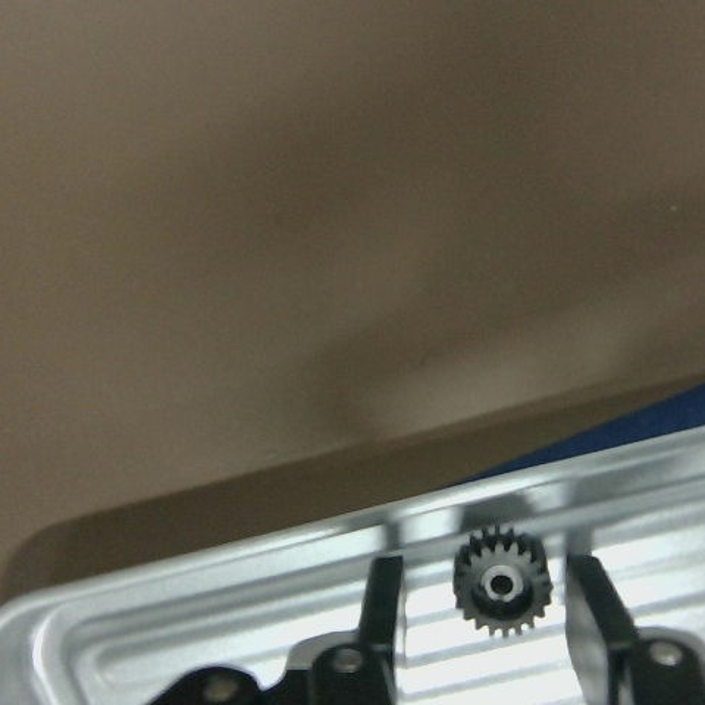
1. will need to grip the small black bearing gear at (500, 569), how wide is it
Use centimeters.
2.0cm
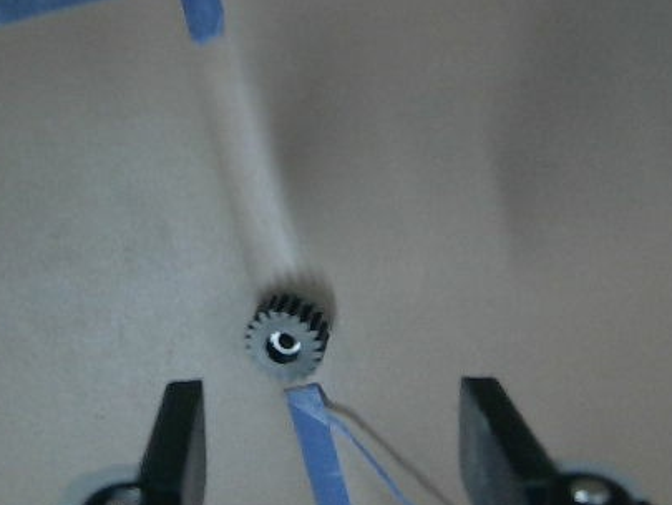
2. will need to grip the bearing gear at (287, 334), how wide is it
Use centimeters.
2.2cm
